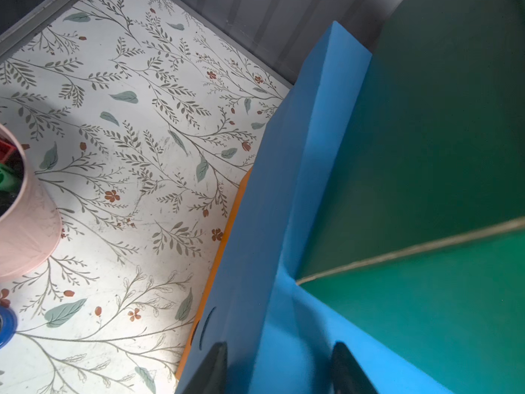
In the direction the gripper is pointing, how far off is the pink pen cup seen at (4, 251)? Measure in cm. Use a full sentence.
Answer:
To be level with the pink pen cup seen at (4, 251), the gripper must still advance 8.5 cm.
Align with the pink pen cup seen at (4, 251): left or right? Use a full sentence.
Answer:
In the photo, the pink pen cup seen at (4, 251) is found to the left of the gripper.
